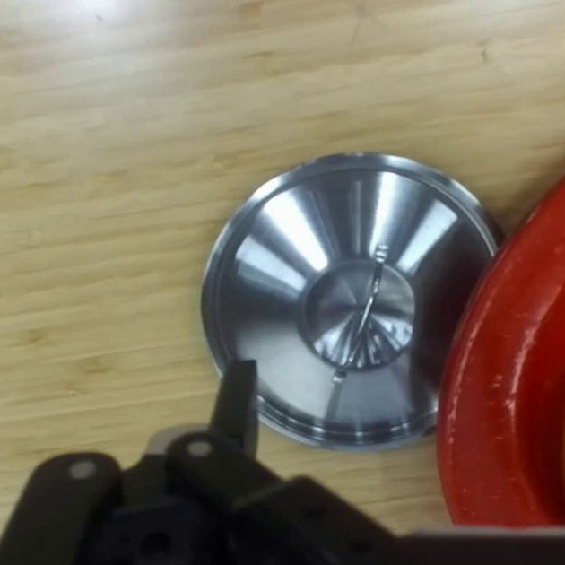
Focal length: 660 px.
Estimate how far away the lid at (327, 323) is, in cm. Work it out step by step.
Real span ≈ 12.1 cm
Endpoints: (289, 436), (385, 155)
Apparent span = sqrt((385 - 289)^2 + (436 - 155)^2) = 297 px
Depth = focal length * real span / apparent span = 660 * 12.1 / 297 = 26.9 cm
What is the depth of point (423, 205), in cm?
24.2
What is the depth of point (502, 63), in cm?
22.9
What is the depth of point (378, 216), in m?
0.24
